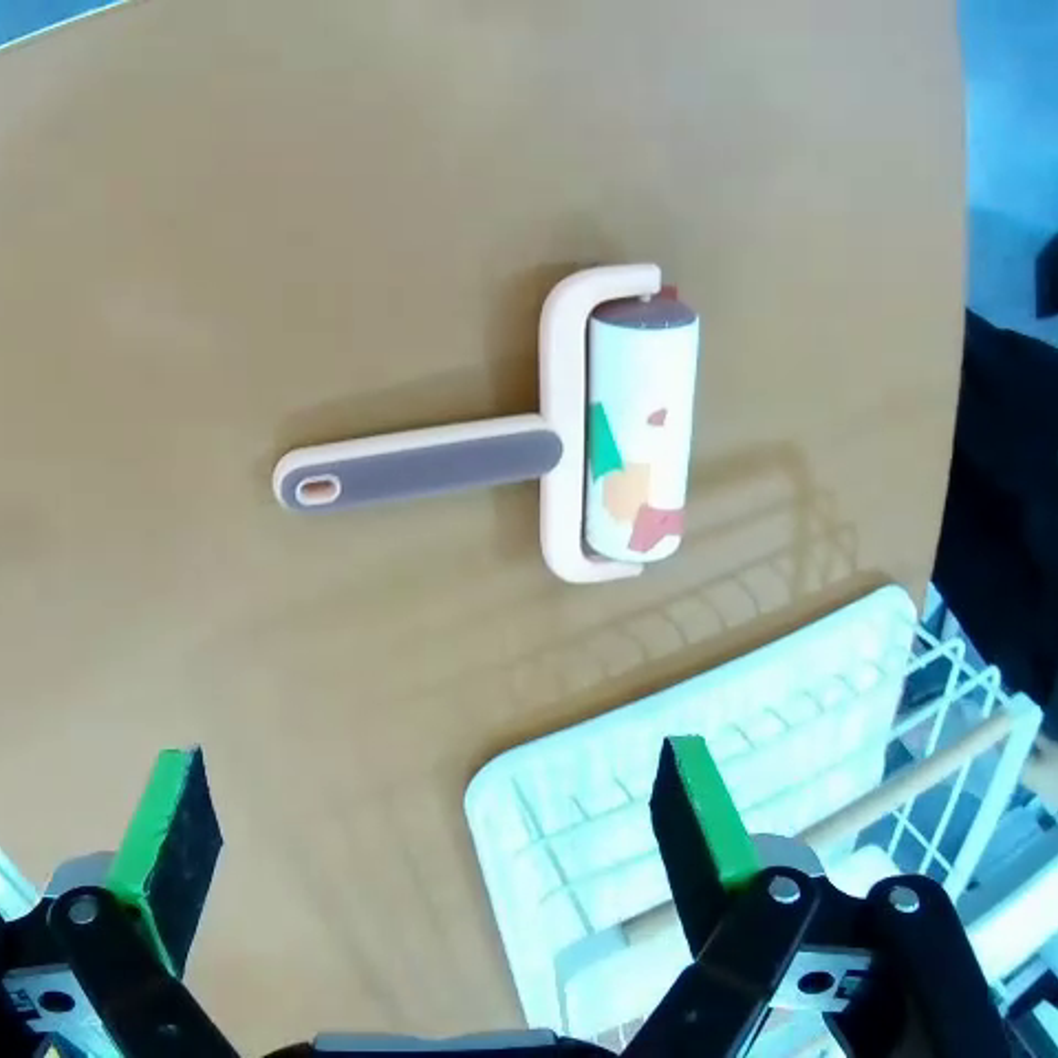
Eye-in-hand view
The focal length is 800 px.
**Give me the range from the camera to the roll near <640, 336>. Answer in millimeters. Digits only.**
276

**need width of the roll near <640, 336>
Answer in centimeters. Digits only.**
4.2

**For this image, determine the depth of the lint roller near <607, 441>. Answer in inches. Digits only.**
12.0

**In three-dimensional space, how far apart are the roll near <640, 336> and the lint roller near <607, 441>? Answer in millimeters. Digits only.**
46

